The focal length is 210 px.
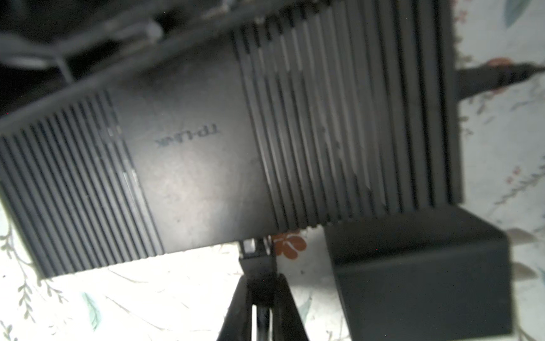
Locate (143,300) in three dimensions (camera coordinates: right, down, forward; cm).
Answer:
(-6.7, 6.3, 10.9)

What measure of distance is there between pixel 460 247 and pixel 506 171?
0.042m

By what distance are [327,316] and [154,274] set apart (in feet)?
0.281

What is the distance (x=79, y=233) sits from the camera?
0.227 feet

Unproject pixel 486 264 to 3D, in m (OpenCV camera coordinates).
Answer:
(0.062, 0.025, 0.065)

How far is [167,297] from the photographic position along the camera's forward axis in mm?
107

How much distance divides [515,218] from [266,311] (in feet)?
0.334

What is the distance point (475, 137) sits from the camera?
8.0 centimetres

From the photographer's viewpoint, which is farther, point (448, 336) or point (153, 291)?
point (153, 291)

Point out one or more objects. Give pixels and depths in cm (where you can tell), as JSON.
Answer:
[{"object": "flat black ribbed box", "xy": [201, 163], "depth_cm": 6.2}, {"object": "black power adapter", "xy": [420, 281], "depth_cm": 6.8}, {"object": "thicker power lead", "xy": [489, 76]}]

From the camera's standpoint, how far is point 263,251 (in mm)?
84

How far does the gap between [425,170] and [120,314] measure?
0.152 m

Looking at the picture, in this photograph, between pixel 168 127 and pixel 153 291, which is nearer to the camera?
pixel 168 127

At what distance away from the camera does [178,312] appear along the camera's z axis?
10.9 cm

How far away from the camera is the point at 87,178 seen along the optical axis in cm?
6.5

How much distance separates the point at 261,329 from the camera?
8.8 centimetres

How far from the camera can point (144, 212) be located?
0.065 meters
